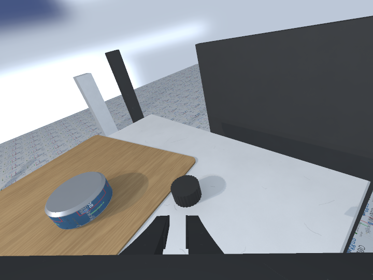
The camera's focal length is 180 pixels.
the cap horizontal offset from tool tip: 0.6 centimetres right
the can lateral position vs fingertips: 13.8 centimetres left
